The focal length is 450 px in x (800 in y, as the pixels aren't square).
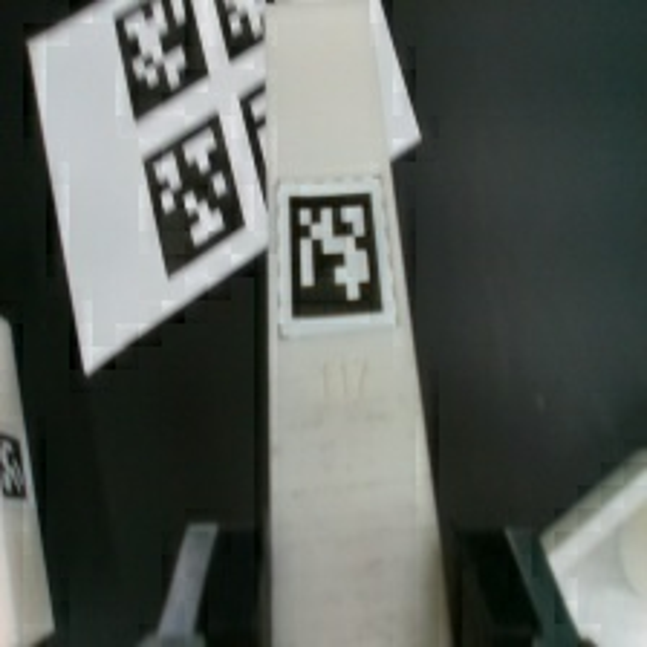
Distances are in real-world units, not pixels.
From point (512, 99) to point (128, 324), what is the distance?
9.66 inches

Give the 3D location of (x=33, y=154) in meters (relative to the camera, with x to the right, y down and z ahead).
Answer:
(-0.178, -0.056, 0.276)

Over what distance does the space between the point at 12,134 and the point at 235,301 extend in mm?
150

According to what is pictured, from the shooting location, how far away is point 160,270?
0.266 m

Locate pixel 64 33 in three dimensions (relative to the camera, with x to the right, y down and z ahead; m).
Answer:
(-0.166, -0.101, 0.289)

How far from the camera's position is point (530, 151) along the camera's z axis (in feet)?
0.932

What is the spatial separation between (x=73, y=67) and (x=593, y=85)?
1.076 ft

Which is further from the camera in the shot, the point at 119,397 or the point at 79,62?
the point at 79,62

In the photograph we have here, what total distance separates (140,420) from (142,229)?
64 millimetres

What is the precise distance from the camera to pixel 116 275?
0.869ft

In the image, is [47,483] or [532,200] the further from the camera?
[532,200]

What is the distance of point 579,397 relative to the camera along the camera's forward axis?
0.261 meters

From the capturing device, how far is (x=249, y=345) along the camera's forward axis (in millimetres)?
261

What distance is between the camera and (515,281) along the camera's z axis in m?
0.270

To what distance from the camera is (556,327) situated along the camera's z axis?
0.267 m

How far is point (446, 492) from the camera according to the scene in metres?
0.252

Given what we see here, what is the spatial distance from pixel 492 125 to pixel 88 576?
0.274 meters

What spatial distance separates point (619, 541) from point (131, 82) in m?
0.319

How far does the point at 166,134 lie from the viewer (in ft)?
0.916

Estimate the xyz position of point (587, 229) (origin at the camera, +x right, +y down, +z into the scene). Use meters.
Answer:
(0.157, -0.030, 0.277)
